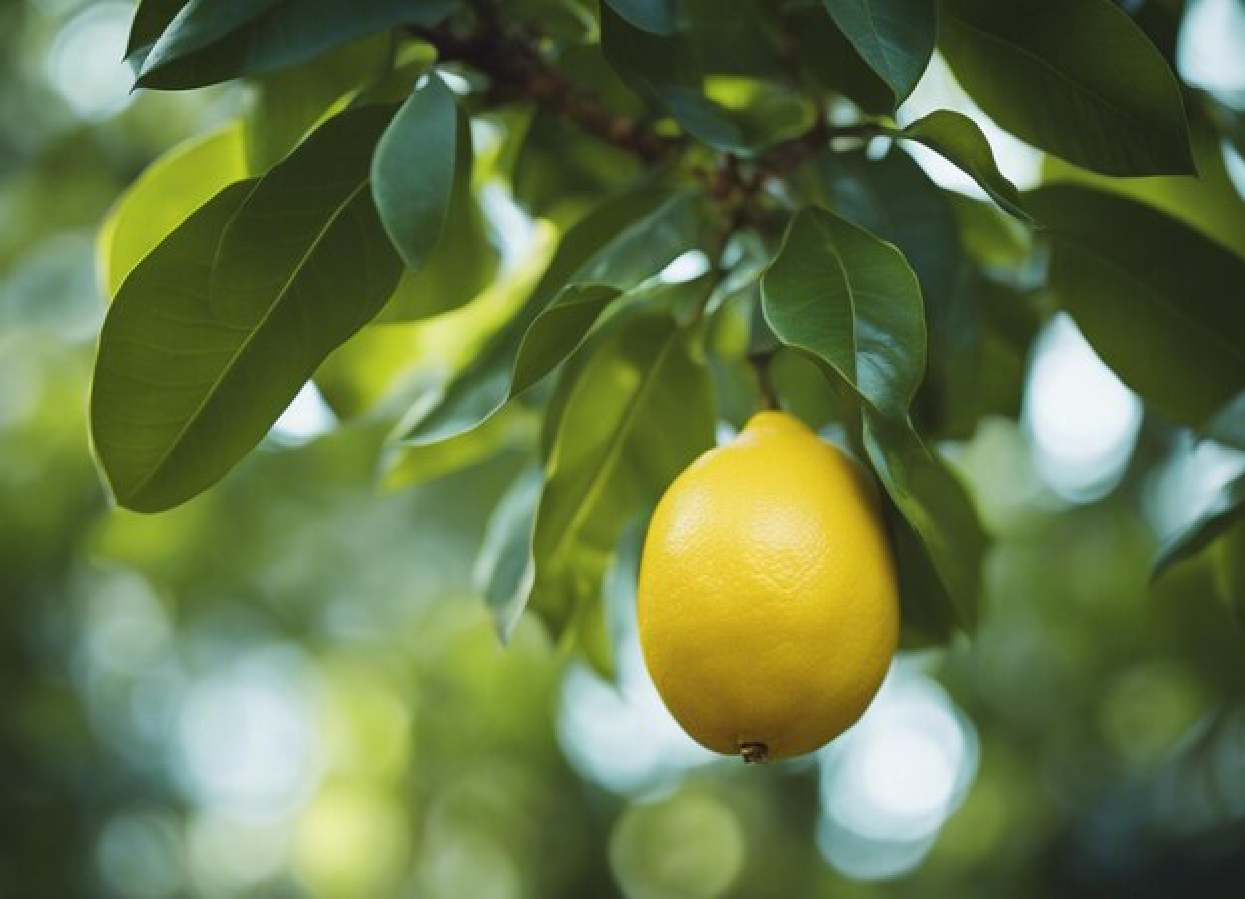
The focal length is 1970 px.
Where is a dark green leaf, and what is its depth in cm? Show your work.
Location: (239, 317)
Endpoints: (112, 484), (386, 114)
Apparent span = sqrt((386 - 112)^2 + (484 - 114)^2) = 460 px
Actual span: about 11.6 cm
Distance from the camera = focal length * actual span / apparent span = 1970 * 11.6 / 460 = 49.7 cm
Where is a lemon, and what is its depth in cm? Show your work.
Location: (766, 595)
Endpoints: (762, 758), (774, 412)
Apparent span = sqrt((774 - 762)^2 + (758 - 412)^2) = 346 px
Actual span: about 8.2 cm
Distance from the camera = focal length * actual span / apparent span = 1970 * 8.2 / 346 = 46.7 cm
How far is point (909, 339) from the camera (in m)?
0.451
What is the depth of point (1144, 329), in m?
0.560
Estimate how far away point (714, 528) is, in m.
0.466
